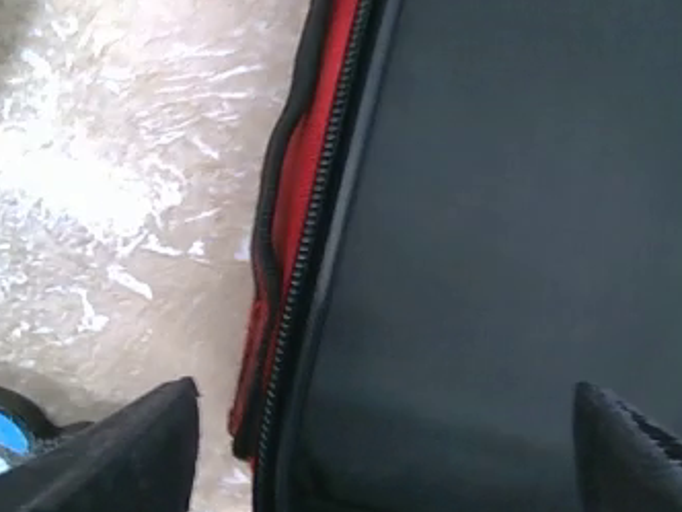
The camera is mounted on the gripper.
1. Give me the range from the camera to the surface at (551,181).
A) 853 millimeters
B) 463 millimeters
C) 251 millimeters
C
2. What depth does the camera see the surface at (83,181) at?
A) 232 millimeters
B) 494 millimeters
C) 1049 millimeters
A
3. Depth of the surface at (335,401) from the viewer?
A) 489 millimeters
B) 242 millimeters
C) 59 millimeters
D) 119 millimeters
B
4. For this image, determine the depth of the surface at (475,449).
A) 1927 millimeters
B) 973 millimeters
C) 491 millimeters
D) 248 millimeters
D
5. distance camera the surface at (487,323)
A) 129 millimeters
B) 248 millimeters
B
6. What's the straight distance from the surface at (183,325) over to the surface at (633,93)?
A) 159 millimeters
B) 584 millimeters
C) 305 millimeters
A
